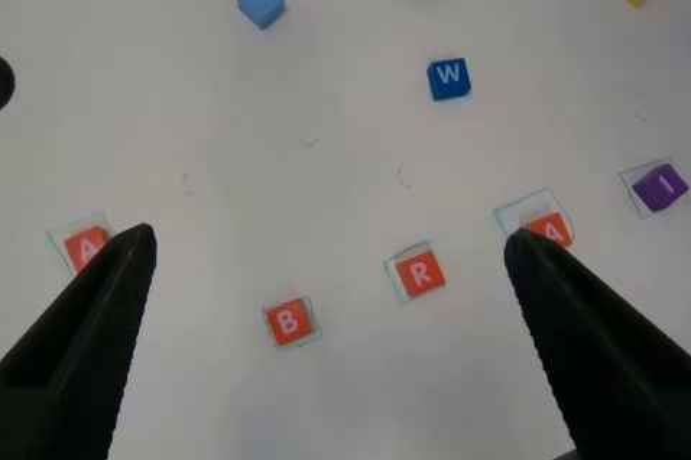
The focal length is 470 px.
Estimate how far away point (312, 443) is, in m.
0.374
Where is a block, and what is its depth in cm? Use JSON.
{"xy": [448, 74], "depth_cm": 40.1}
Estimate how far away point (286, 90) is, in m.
0.410
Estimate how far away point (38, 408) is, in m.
0.075
